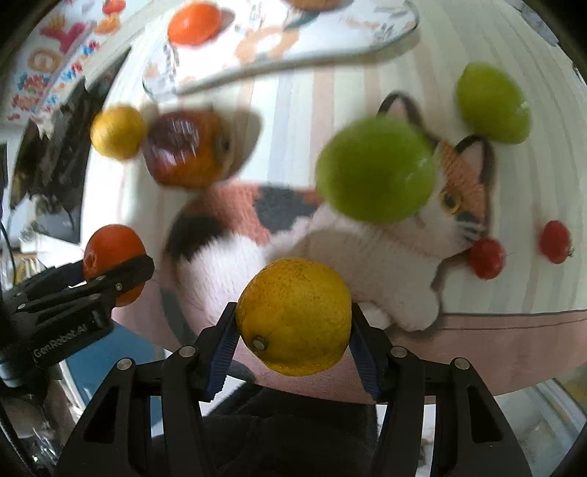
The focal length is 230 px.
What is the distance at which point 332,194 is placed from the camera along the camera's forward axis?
0.105m

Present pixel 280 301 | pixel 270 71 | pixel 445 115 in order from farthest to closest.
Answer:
pixel 270 71, pixel 445 115, pixel 280 301

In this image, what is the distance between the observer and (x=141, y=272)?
0.434 ft

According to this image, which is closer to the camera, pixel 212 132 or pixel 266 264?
pixel 212 132

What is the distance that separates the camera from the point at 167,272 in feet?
0.615

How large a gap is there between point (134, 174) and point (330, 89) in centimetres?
21.7

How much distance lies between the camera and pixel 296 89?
0.144 meters

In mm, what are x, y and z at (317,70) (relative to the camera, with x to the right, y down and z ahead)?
(21, -142, 138)

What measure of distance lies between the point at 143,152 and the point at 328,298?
141mm

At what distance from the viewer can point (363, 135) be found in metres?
0.092

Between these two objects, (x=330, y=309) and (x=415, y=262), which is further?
(x=415, y=262)

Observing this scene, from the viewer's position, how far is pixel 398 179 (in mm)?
88

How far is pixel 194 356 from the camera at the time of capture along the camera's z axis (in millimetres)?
69

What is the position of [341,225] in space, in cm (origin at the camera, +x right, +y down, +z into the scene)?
(3.2, -1.5, 14.2)

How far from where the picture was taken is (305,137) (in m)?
0.145

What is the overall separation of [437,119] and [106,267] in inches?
9.94

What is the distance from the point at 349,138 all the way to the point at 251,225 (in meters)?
0.092
